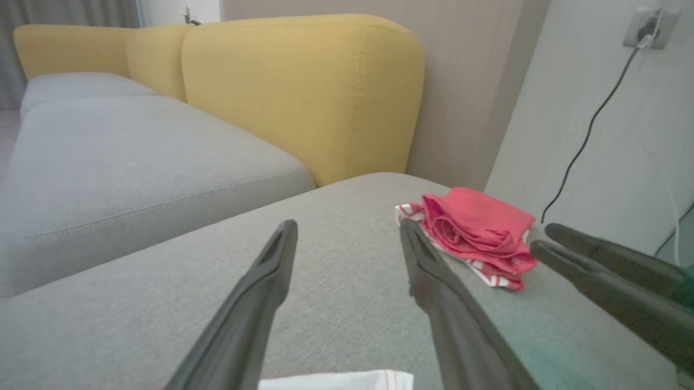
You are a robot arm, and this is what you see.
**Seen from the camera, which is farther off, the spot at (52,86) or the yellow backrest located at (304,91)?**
the spot at (52,86)

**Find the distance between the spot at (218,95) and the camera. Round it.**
about 101 cm

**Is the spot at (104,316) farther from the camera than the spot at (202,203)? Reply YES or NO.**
NO

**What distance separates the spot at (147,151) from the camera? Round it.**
about 55 cm

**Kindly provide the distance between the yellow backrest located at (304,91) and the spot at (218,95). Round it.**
about 54 cm

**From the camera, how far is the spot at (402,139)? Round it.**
about 76 cm

